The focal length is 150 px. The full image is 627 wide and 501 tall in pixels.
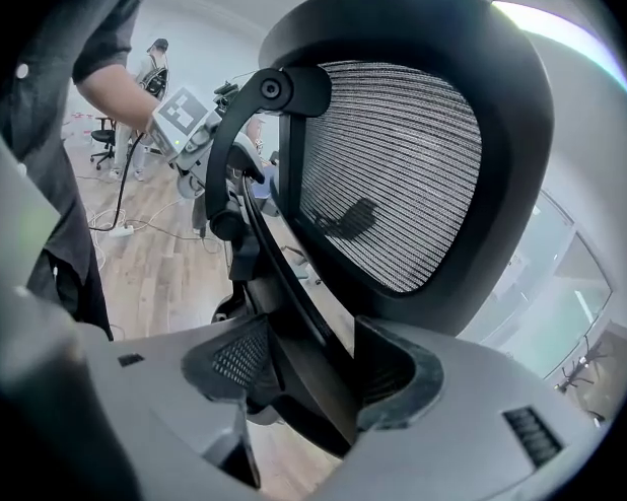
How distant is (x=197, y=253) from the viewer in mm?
1083

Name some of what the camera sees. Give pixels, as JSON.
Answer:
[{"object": "mesh", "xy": [393, 160]}]

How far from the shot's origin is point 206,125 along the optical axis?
0.517 ft

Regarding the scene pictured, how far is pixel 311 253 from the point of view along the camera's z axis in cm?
14.4

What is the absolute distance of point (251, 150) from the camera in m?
0.23

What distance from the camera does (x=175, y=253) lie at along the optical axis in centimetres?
94.4

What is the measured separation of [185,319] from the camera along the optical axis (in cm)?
70.5

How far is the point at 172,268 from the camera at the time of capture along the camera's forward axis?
2.824 feet
